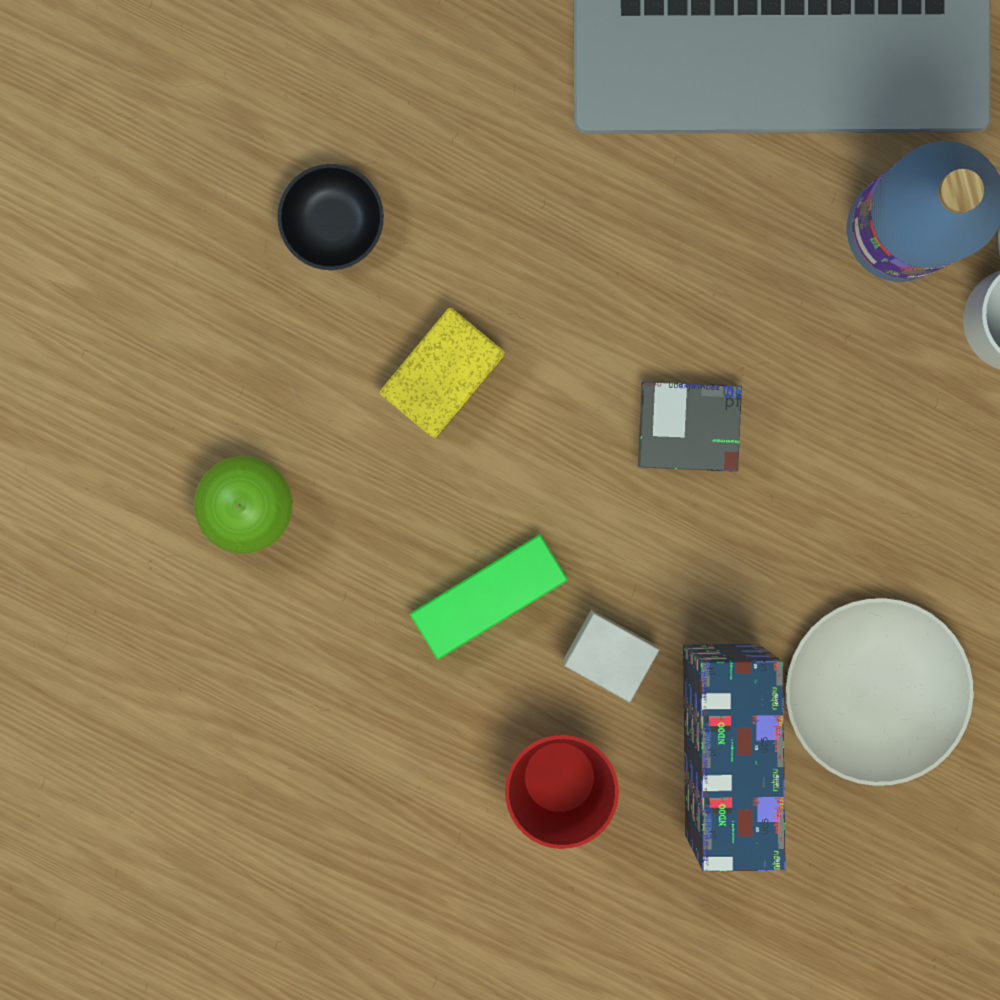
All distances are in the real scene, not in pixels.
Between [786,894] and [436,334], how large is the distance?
1.773 ft

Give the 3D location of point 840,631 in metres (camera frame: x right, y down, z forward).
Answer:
(0.277, 0.107, 2.264)

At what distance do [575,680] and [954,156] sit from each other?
21.52 inches

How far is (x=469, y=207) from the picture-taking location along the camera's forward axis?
7.456ft

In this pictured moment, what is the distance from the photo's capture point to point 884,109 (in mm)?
2259

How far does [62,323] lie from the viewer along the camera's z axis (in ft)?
7.462

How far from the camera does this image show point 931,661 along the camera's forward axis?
2.268m

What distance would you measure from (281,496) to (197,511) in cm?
6.9

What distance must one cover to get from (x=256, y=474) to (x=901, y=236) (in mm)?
547

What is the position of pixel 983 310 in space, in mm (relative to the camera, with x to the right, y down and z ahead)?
(379, -149, 2181)

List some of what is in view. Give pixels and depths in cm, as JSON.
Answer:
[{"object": "bowl", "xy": [330, 217], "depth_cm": 226.9}]

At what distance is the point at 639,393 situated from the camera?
227.4 cm

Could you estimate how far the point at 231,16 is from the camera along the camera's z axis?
227.1 cm

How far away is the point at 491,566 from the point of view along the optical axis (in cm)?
225.0

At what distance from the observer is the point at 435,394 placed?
7.346 ft
